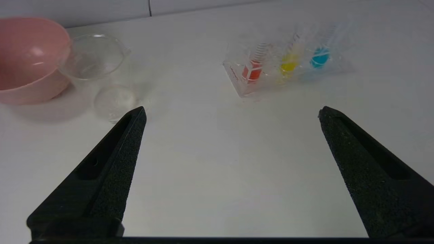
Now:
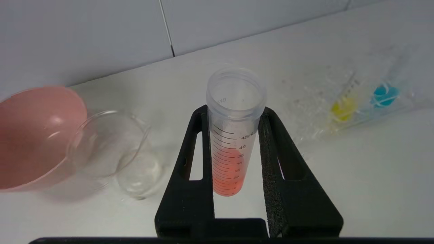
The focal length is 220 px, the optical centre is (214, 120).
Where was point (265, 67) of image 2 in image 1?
[232, 32]
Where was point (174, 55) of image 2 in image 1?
[151, 15]
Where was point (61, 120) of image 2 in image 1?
[43, 53]
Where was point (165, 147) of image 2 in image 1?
[141, 84]
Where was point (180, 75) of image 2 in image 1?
[157, 30]
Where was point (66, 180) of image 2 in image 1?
[45, 106]
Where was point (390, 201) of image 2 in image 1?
[317, 132]
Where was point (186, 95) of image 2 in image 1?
[161, 47]
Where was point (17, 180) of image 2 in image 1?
out of view
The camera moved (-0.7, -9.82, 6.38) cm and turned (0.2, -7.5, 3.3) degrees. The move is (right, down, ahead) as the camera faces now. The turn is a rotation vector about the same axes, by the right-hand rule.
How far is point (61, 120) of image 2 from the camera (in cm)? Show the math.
Same point in image 1: (43, 53)
Lens distortion: small
Without the rotation = (43, 53) rotated by (-0.2, 7.5, -3.3) degrees = (82, 68)
Parallax in y = 68 − 120 = -52 px
Pixels from centre = 68 − 120 = -52 px
Depth = (focal length × move down − pixels from centre × move ahead) / parallax = (220 × (-9.82) − (-52) × 6.38) / (-52) = (-2160.4 − (-331.76)) / (-52) = -1828.64 / (-52) = 35.2 cm
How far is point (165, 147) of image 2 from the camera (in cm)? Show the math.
Same point in image 1: (141, 84)
Lens distortion: small
Without the rotation = (141, 84) rotated by (-0.2, 7.5, -3.3) degrees = (170, 89)
Parallax in y = 89 − 147 = -58 px
Pixels from centre = 89 − 120 = -31 px
Depth = (focal length × move down − pixels from centre × move ahead) / parallax = (220 × (-9.82) − (-31) × 6.38) / (-58) = (-2160.4 − (-197.78)) / (-58) = -1962.62 / (-58) = 33.8 cm
